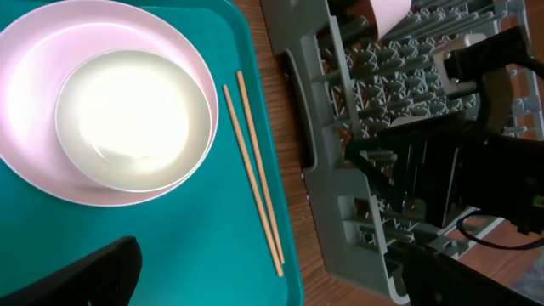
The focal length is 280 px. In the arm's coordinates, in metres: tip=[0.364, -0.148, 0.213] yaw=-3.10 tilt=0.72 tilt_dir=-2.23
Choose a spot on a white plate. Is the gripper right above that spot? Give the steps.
White plate: at (34, 161)
Going straight down, the gripper lands at: (168, 199)
Error right in the image ≈ -0.108 m
Error up in the image ≈ 0.035 m
Image right, in the arm's axes = (cos(yaw), sin(yaw)) = (cos(-3.10), sin(-3.10)) = (-0.999, -0.042)
Image up, in the arm's axes = (-sin(yaw), cos(yaw)) = (0.042, -0.999)
Move = error right × image right + error up × image up = -0.108 × (-0.999, -0.042) + 0.035 × (0.042, -0.999) = (0.109, -0.030) m
Target = tip + move = (0.364, -0.148) + (0.109, -0.030) = (0.473, -0.178) m
Distance to move = √(0.109² + (-0.030)²) = 0.113 m
Lined up (within 0.02 m)? 0.113 ≥ 0.02, so no
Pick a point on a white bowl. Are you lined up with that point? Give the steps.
White bowl: at (132, 119)
Going straight down, the gripper lands at: (168, 199)
Error right in the image ≈ -0.037 m
Error up in the image ≈ 0.078 m
Image right, in the arm's axes = (cos(yaw), sin(yaw)) = (cos(-3.10), sin(-3.10)) = (-0.999, -0.042)
Image up, in the arm's axes = (-sin(yaw), cos(yaw)) = (0.042, -0.999)
Move = error right × image right + error up × image up = -0.037 × (-0.999, -0.042) + 0.078 × (0.042, -0.999) = (0.040, -0.076) m
Target = tip + move = (0.364, -0.148) + (0.040, -0.076) = (0.404, -0.224) m
Distance to move = √(0.040² + (-0.076)²) = 0.086 m
Lined up (within 0.02 m)? 0.086 ≥ 0.02, so no
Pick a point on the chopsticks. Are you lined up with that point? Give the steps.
Chopsticks: at (254, 187)
Going straight down, the gripper lands at: (168, 199)
Error right in the image ≈ 0.095 m
Error up in the image ≈ 0.011 m
Image right, in the arm's axes = (cos(yaw), sin(yaw)) = (cos(-3.10), sin(-3.10)) = (-0.999, -0.042)
Image up, in the arm's axes = (-sin(yaw), cos(yaw)) = (0.042, -0.999)
Move = error right × image right + error up × image up = 0.095 × (-0.999, -0.042) + 0.011 × (0.042, -0.999) = (-0.094, -0.015) m
Target = tip + move = (0.364, -0.148) + (-0.094, -0.015) = (0.270, -0.163) m
Distance to move = √((-0.094)² + (-0.015)²) = 0.095 m
Lined up (within 0.02 m)? 0.095 ≥ 0.02, so no
